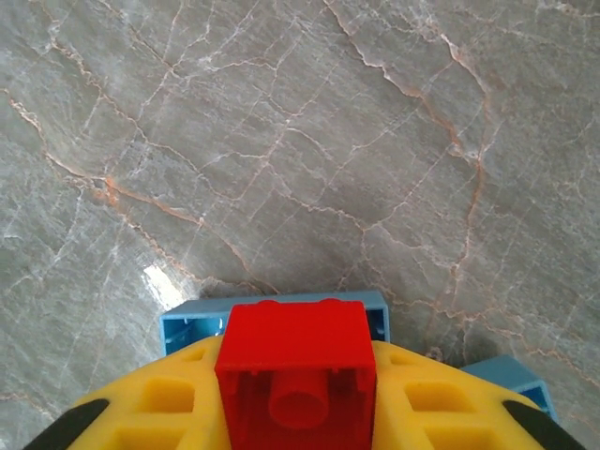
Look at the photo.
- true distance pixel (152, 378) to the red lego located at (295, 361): 1.1 inches.
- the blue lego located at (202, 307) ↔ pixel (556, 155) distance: 4.8 inches.
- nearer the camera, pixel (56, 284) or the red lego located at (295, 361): The red lego located at (295, 361).
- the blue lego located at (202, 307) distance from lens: 4.5 inches.
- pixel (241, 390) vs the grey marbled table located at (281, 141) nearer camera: Pixel (241, 390).
